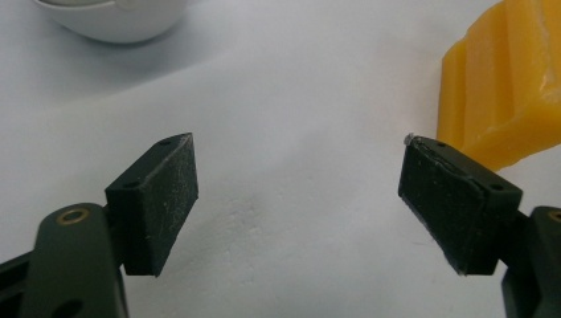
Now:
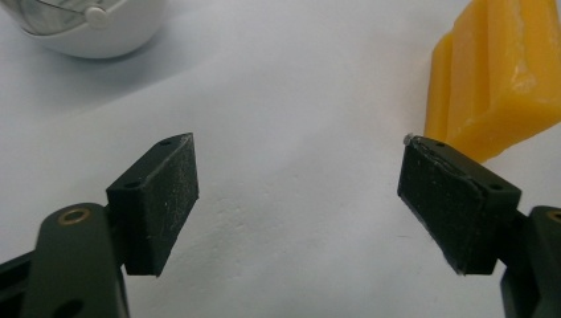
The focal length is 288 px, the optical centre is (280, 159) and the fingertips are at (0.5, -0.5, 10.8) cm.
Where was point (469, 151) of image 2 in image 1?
[484, 159]
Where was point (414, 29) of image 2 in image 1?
[426, 35]
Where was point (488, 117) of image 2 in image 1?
[512, 125]
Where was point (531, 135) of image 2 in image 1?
[551, 146]
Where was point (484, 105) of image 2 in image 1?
[508, 113]
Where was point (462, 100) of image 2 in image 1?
[481, 107]
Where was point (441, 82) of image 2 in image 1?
[454, 89]
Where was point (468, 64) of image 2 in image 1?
[486, 72]
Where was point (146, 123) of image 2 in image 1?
[155, 116]
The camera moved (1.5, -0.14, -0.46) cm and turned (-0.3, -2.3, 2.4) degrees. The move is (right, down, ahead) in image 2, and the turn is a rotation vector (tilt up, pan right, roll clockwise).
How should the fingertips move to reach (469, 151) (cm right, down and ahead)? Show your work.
In image 1: (484, 159)
Lens distortion: small
With the camera's turn undone = (484, 159) rotated by (0.3, 2.3, -2.4) degrees = (502, 148)
Shift in x = 502 - 469 = 33 px
Pixels from centre = 502 - 280 = 222 px
Depth = (focal length · move right - pixels from centre · move ahead) / shift = (288 · 1.5 - 222 · (-0.46)) / 33 = (432 - (-102.12)) / 33 = 534.12 / 33 = 16.2 cm
Right of the camera = (x - centre x) · depth / focal length = (469 - 280) · 16.2 / 288 = 10.6 cm
Down from the camera = (y - centre y) · depth / focal length = (151 - 159) · 16.2 / 288 = -0.4 cm
From the fingertips = (right, down, depth) - fingertips = (10.6, -0.4, 16.2) - (0.5, -0.5, 10.8) = (10.1, 0.1, 5.4) cm
Between the fingers? no
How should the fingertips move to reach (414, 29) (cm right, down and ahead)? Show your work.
In image 1: (426, 35)
Lens distortion: small
With the camera's turn undone = (426, 35) rotated by (0.3, 2.3, -2.4) degrees = (436, 24)
Shift in x = 436 - 414 = 22 px
Pixels from centre = 436 - 280 = 156 px
Depth = (focal length · move right - pixels from centre · move ahead) / shift = (288 · 1.5 - 156 · (-0.46)) / 22 = (432 - (-71.76)) / 22 = 503.76 / 22 = 22.9 cm
Right of the camera ≈ 10.8 cm
Down from the camera ≈ -10.4 cm
From the fingertips = (right, down, depth) - fingertips = (10.8, -10.4, 22.9) - (0.5, -0.5, 10.8) = (10.3, -9.9, 12.1) cm
Between the fingers? no
